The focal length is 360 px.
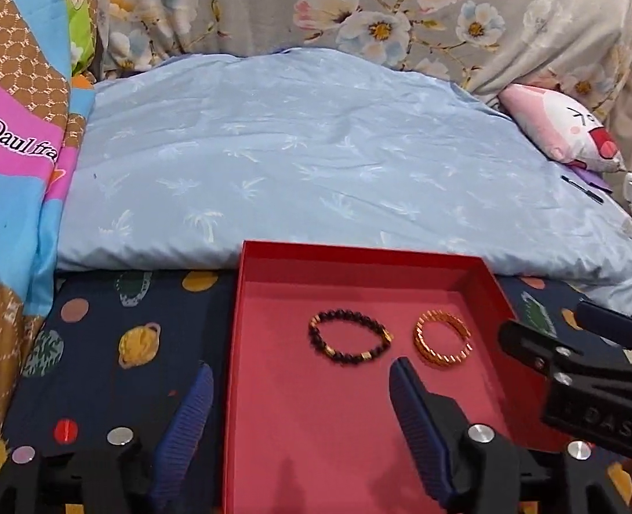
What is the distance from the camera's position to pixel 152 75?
0.704m

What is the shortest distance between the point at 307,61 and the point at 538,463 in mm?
1024

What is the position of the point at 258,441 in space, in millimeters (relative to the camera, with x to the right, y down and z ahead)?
(-38, 125, 217)

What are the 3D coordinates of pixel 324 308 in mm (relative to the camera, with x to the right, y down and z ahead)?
(8, 46, 320)

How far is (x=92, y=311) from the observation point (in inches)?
10.94

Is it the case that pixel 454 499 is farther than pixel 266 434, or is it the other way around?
pixel 266 434

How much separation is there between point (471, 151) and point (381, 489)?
2.168ft

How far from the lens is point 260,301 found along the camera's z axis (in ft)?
1.035

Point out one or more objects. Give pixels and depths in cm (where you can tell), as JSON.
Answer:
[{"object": "dark beaded bracelet", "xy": [349, 339]}, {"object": "red tray", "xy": [299, 474], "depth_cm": 20.3}, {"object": "light blue pillow", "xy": [328, 173], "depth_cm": 45.4}, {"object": "gold bangle", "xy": [444, 339]}, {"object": "pink plush toy", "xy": [560, 126], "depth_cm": 79.9}]

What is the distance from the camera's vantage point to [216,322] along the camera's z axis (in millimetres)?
289

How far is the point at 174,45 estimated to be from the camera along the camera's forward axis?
0.840 metres

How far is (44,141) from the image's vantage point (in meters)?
0.332

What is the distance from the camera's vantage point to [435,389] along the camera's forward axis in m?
0.270

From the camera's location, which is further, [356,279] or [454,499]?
[356,279]

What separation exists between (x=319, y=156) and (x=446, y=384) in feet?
1.133

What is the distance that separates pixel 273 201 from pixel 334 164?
0.444ft

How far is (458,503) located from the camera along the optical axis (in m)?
0.061

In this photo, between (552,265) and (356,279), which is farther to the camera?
(552,265)
